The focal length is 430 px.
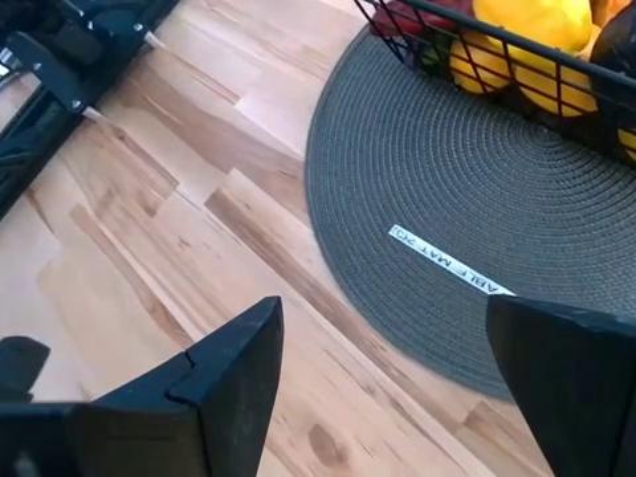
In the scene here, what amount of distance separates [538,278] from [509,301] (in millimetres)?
206

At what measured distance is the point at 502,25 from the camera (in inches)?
8.25

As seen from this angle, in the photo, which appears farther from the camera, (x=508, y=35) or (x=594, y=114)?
(x=594, y=114)

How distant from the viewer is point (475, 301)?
282 millimetres

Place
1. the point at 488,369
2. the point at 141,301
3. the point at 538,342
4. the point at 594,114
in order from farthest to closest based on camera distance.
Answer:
the point at 141,301
the point at 488,369
the point at 594,114
the point at 538,342

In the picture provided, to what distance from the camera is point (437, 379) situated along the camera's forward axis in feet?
0.911

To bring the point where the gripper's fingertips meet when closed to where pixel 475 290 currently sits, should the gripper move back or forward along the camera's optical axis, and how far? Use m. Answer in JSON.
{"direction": "forward", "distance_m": 0.176}

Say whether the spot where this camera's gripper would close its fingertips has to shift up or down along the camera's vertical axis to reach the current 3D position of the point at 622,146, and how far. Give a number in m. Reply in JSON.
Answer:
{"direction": "up", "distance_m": 0.075}

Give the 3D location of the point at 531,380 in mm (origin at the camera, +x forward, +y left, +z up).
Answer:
(83, -43, -29)

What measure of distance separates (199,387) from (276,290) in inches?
11.19

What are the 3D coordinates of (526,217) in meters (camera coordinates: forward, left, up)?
(0.284, -0.143, 0.014)

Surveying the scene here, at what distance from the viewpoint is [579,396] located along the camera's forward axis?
0.069 m

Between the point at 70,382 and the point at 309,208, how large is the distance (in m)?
0.269

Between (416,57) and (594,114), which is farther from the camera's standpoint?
(416,57)

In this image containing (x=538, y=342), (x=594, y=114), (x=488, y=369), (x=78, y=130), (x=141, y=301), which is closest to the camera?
(x=538, y=342)

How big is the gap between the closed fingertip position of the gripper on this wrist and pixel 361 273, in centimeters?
21.3

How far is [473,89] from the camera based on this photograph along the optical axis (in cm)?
30.3

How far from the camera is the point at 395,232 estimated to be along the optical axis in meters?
0.318

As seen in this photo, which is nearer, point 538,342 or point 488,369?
point 538,342

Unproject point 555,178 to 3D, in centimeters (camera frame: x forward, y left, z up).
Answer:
(28.4, -16.3, 4.2)

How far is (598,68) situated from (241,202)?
283mm

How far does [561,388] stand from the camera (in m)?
0.074

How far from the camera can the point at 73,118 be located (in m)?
0.498

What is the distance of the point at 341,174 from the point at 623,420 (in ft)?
0.997

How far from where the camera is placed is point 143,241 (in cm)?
41.7

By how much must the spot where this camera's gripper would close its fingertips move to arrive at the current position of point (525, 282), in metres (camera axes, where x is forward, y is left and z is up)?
(0.165, -0.118, -0.010)

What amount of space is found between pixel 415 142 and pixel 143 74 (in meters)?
0.330
